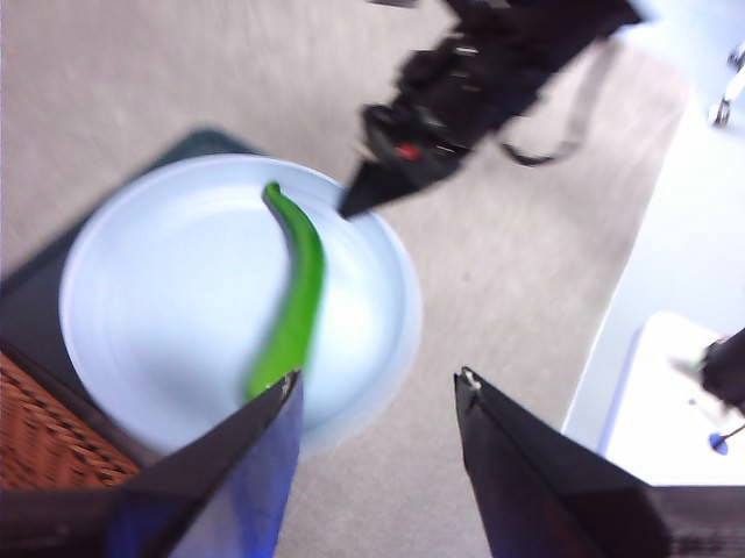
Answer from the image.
Sideways adjustment for the plate at [176, 280]?
a) left 13.7 cm b) right 13.7 cm
a
From this vantage point, how far off is the plate at [176, 280]?
a) 60.3 cm b) 102.9 cm c) 35.4 cm
c
